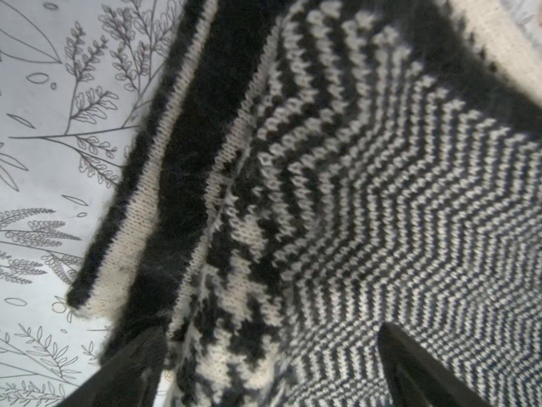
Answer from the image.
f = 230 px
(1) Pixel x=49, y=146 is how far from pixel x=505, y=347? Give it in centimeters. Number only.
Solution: 25.2
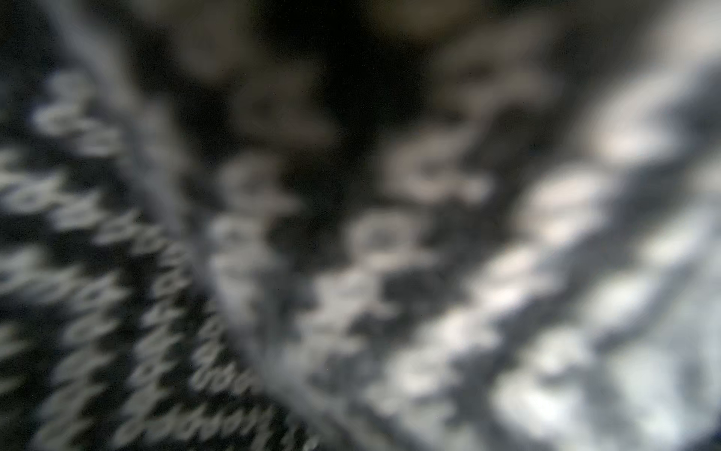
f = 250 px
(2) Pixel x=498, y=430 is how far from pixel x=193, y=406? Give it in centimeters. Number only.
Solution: 9.0
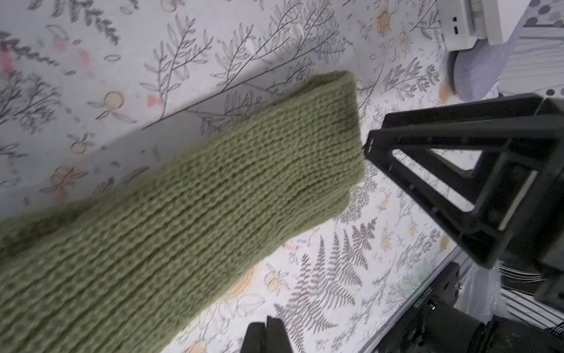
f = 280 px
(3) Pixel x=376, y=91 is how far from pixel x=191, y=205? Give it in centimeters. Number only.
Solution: 20.2
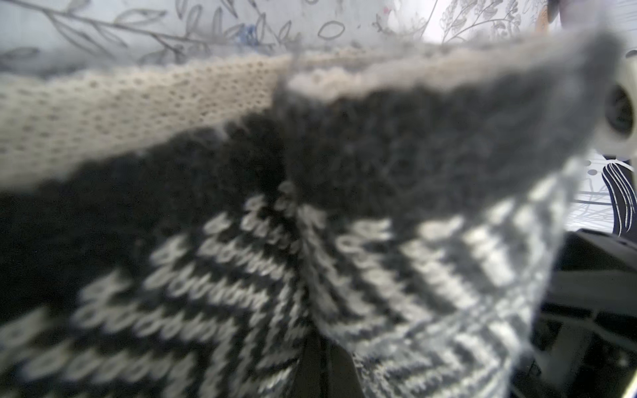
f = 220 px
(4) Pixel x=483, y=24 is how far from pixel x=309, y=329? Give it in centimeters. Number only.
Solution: 17.8
